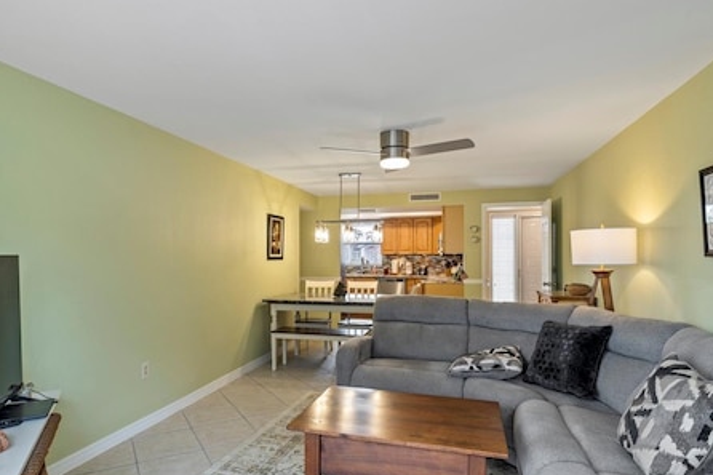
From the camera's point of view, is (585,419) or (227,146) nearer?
(585,419)

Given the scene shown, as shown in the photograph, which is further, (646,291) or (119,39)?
(646,291)

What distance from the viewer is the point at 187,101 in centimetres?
281

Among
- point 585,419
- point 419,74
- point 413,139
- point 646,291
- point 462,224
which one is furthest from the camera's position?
point 462,224

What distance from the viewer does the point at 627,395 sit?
7.40ft

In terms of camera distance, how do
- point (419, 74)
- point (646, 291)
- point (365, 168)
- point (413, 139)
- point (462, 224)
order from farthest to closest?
point (462, 224), point (365, 168), point (413, 139), point (646, 291), point (419, 74)

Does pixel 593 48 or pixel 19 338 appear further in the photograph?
pixel 593 48

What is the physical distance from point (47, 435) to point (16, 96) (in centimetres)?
184

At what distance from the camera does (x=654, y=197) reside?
3.05 metres

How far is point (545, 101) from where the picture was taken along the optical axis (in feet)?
9.66

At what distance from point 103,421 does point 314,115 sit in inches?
104

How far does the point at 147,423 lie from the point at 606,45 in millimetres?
3855

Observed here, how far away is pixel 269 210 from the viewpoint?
526 centimetres

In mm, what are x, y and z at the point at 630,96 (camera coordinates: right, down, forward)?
(1810, -914, 2908)

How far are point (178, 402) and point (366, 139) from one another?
2.83m

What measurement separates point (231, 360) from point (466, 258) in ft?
13.2

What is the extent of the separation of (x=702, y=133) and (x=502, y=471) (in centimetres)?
230

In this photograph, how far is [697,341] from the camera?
6.73 feet

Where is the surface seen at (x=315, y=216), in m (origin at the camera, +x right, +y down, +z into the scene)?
(-0.71, -0.32, 7.00)

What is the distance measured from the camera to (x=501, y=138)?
3.77 meters

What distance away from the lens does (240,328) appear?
14.7 ft

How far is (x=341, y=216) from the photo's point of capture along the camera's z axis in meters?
7.07

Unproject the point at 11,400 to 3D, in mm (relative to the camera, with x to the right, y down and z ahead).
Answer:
(-1712, 811, 1895)
